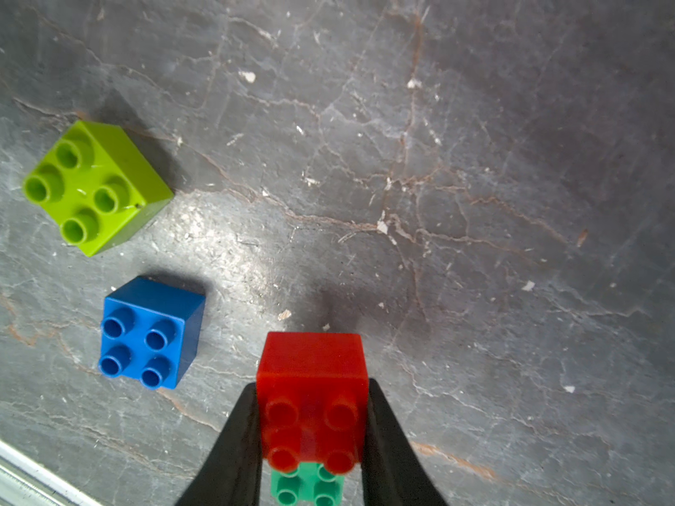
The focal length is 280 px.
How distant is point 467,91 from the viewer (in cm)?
10.3

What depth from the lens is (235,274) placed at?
0.387 feet

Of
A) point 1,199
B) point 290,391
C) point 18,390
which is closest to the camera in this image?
point 290,391

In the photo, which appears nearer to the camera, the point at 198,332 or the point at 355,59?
the point at 355,59

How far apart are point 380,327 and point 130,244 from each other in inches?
4.43

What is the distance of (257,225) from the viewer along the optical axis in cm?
11.3

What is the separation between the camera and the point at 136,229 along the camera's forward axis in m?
0.106

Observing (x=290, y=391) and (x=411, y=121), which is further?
(x=411, y=121)

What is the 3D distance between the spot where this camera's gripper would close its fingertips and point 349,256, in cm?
5.4

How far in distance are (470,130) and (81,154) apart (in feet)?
0.427

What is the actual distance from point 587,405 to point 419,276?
0.098 metres

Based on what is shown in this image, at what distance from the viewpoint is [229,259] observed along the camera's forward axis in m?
0.116

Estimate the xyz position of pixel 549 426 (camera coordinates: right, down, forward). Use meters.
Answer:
(0.098, 0.076, 0.145)

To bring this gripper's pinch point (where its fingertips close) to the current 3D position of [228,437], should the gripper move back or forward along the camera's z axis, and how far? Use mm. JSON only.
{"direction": "back", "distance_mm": 21}

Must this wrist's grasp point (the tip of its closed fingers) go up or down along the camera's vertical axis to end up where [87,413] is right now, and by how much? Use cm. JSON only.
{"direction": "down", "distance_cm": 2.8}

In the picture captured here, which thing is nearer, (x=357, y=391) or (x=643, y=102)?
(x=357, y=391)

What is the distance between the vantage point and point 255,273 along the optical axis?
0.387ft

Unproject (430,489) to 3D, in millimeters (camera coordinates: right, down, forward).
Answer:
(17, 43, 58)

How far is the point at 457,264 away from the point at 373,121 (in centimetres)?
6.2

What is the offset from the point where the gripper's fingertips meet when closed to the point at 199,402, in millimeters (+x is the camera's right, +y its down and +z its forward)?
(-59, 20, 39)

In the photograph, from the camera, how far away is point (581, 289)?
0.126m

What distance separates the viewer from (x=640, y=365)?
0.450 feet

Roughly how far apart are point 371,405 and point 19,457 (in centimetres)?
20.7

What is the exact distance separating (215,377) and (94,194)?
90mm

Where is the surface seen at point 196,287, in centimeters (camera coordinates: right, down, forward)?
(-6.2, 1.4, 11.9)

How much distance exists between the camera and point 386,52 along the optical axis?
0.098 metres

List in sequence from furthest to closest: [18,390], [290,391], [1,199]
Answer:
[18,390]
[1,199]
[290,391]
